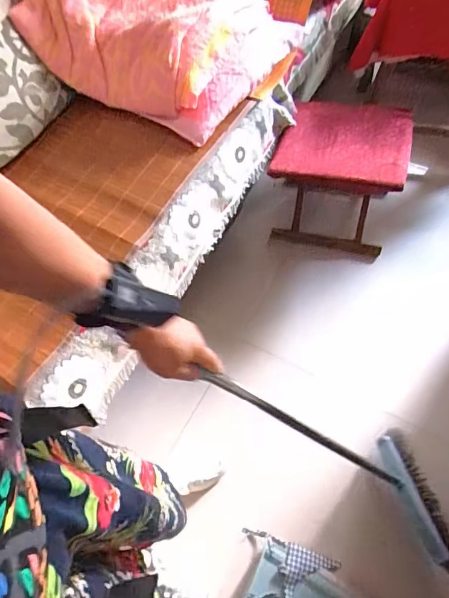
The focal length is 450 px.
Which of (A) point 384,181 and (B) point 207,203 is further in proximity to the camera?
(A) point 384,181

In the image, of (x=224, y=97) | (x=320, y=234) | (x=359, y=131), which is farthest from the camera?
(x=320, y=234)

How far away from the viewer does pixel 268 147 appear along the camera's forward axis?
1.139 metres

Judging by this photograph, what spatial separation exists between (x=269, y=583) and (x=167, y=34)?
1.177 metres

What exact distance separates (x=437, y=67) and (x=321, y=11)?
14.69 inches

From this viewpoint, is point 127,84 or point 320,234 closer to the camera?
point 127,84

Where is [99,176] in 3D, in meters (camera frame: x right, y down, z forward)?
(-0.271, -0.265, 0.973)

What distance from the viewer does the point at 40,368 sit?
2.634ft

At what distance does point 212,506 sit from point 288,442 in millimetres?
225

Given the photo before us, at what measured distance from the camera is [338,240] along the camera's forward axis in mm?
1342

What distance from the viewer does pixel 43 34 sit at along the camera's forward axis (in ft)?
3.287

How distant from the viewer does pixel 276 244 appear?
1.413 meters

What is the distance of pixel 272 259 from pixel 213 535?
79.7 centimetres

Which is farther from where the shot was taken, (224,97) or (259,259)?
(259,259)

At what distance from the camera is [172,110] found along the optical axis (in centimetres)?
97.8

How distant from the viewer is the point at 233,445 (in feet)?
3.517

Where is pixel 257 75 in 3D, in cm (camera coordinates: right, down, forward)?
(8.0, -53.2, 107.1)

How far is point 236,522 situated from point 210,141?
84.9cm

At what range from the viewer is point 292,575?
94.4 centimetres

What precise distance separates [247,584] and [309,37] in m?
1.382

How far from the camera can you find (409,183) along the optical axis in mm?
1549

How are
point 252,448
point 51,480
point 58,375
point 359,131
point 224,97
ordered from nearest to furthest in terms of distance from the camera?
1. point 51,480
2. point 58,375
3. point 224,97
4. point 252,448
5. point 359,131

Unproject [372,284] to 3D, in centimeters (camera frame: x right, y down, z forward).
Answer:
(43.3, -4.3, 132.2)
